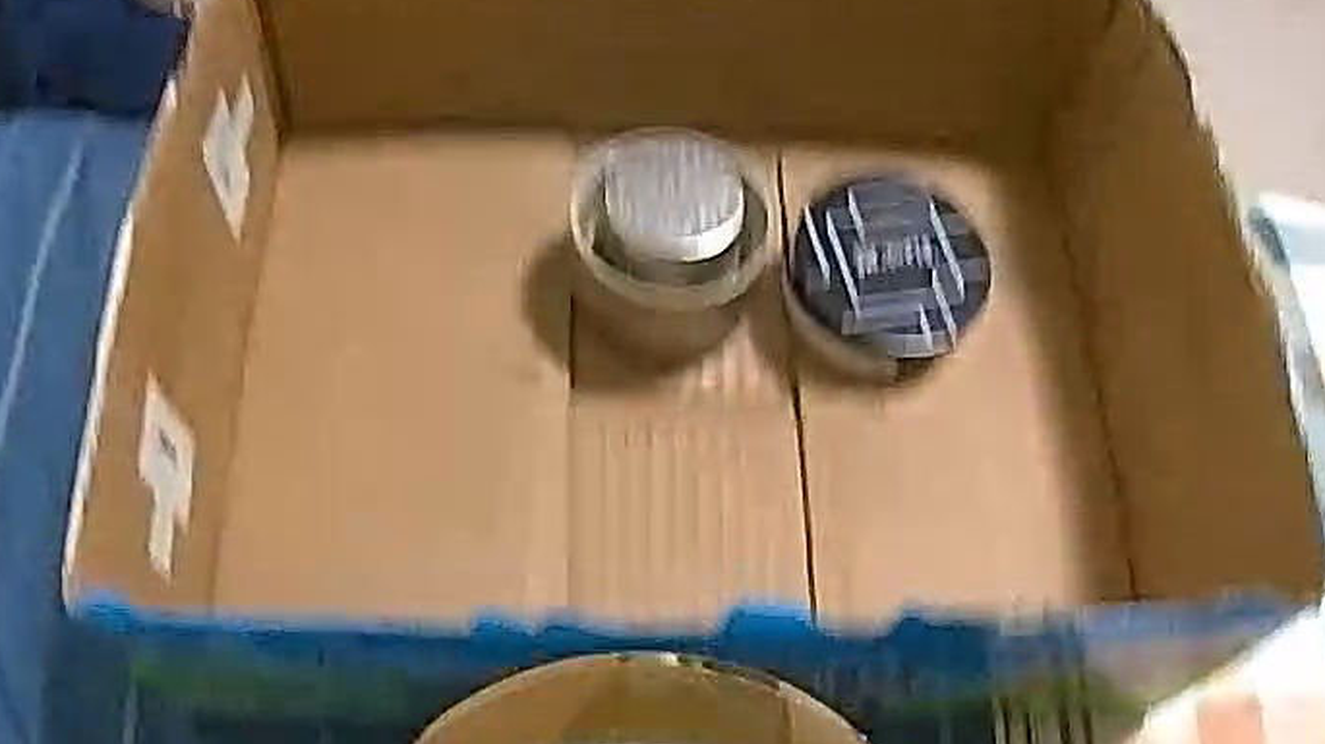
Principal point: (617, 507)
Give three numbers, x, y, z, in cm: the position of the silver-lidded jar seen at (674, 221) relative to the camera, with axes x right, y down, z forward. (1.3, -9.8, 37.6)
